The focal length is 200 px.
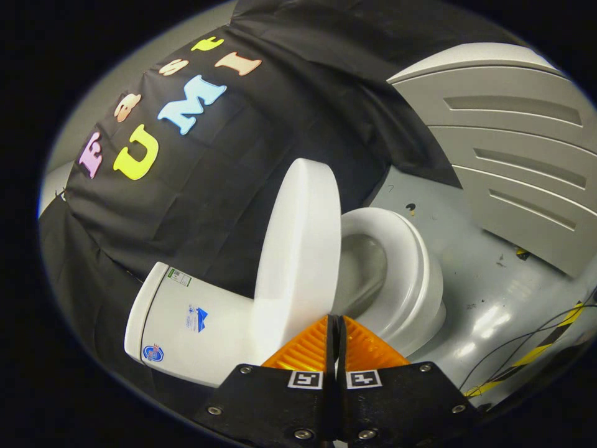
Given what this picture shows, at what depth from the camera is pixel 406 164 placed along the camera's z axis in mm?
976

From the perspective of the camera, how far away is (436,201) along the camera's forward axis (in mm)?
735

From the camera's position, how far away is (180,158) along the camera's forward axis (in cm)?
93.3

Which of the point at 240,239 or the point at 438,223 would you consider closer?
the point at 438,223

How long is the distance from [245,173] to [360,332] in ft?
3.379

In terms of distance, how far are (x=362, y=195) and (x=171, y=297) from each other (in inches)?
43.23

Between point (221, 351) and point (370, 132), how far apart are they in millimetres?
1284

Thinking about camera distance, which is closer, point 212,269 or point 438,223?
point 438,223

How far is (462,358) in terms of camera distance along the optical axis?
302mm

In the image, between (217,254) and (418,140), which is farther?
(217,254)

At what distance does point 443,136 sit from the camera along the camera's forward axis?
0.908ft

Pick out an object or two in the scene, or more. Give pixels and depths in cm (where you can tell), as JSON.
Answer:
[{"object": "bowl", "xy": [364, 267]}, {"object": "grey floor", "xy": [495, 292], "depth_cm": 35.0}, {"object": "seat", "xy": [398, 274]}, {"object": "tank", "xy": [190, 320], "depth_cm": 36.6}, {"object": "toilet lid", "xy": [299, 249]}]

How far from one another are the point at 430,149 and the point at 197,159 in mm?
1193

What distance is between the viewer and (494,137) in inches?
6.54

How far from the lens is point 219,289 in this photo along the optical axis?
0.519m

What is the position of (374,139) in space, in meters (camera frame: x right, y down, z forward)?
(0.421, -0.578, 1.043)

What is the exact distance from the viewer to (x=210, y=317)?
41.3cm

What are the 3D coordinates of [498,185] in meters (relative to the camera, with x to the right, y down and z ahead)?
(0.371, -0.095, 0.240)
